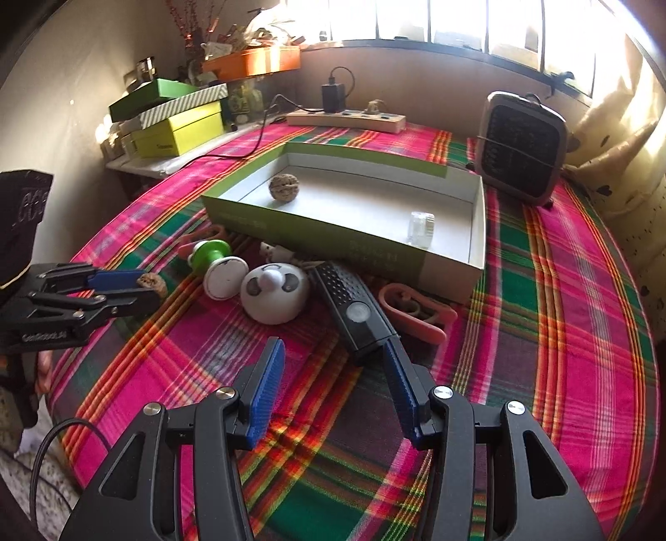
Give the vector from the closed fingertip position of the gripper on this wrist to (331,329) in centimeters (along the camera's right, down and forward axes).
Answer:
(-0.1, -0.6, 2.5)

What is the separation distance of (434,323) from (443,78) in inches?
23.72

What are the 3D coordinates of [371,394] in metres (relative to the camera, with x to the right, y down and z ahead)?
(0.022, 0.061, 0.126)

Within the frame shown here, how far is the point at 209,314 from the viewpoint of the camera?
0.17 m

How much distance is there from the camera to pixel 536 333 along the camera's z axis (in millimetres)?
137

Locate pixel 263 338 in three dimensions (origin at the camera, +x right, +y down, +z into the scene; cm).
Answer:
(-4.2, 3.7, 15.2)

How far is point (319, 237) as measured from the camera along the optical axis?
183mm

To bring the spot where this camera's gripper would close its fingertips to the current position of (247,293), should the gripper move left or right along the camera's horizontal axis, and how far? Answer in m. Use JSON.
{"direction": "left", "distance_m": 0.053}

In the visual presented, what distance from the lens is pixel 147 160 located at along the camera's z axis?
0.50m

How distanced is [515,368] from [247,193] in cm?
29.6

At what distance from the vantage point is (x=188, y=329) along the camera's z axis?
0.516ft

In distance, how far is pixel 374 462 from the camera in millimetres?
100

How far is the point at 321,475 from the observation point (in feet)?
0.32

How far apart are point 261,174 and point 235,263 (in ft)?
0.53

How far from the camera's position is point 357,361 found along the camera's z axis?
125 millimetres

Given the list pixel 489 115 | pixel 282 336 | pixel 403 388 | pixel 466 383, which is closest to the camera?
pixel 403 388

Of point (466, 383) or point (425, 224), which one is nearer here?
point (466, 383)

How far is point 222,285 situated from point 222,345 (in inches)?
1.58

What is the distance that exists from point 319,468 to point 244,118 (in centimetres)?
74.8

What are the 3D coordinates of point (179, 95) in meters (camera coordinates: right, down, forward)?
(-0.336, -0.408, 0.383)

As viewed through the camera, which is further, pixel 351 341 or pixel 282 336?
pixel 282 336

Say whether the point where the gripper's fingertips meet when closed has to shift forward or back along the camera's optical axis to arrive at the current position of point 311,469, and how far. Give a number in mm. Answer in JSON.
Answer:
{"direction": "back", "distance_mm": 30}

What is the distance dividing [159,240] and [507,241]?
0.36 meters

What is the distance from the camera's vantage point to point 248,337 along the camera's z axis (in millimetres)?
153

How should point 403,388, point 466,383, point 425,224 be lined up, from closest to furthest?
1. point 403,388
2. point 466,383
3. point 425,224

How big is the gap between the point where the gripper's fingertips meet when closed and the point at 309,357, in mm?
21

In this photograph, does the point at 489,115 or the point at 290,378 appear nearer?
the point at 290,378
